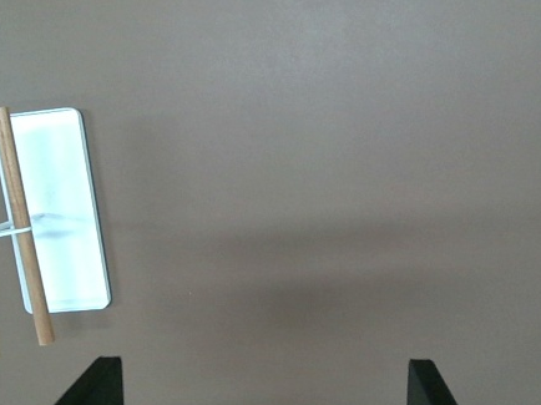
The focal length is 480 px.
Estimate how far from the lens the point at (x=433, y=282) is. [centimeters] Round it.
54 cm
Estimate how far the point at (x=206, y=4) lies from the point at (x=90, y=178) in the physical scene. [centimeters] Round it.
24 cm
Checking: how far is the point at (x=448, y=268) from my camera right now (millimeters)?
537 mm
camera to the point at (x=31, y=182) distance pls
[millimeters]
575 mm
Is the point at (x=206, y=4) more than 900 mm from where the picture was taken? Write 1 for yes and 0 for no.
0
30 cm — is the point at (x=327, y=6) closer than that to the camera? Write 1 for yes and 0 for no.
0
